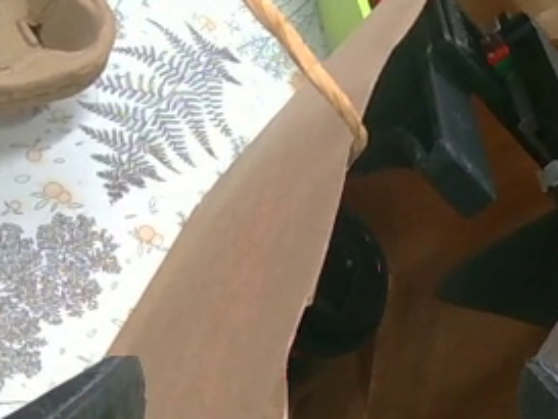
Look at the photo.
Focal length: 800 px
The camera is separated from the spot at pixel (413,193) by 41 cm.
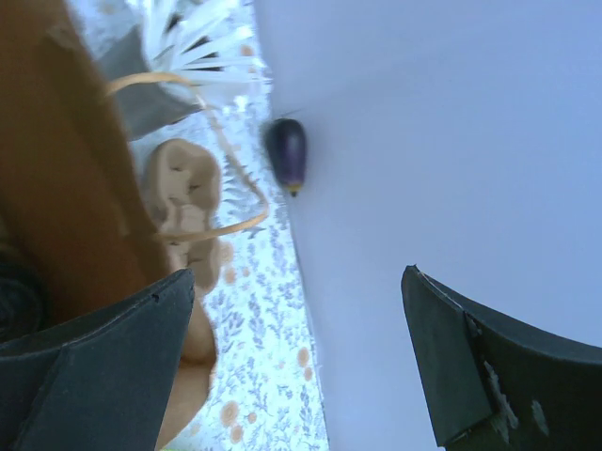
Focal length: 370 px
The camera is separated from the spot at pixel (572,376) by 6 cm.
